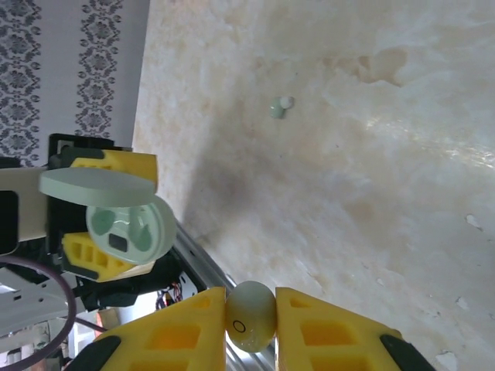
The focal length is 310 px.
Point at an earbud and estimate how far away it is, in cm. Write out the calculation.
Location: (250, 315)
Opposite edges: (251, 280), (251, 352)
Apparent size = 352 - 280 = 72 px
Actual size: about 2.0 cm
Distance = focal length * actual size / apparent size = 310 * 2.0 / 72 = 8.6 cm
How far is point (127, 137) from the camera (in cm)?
70.5
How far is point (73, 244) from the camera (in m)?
0.20
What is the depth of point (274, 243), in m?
0.33
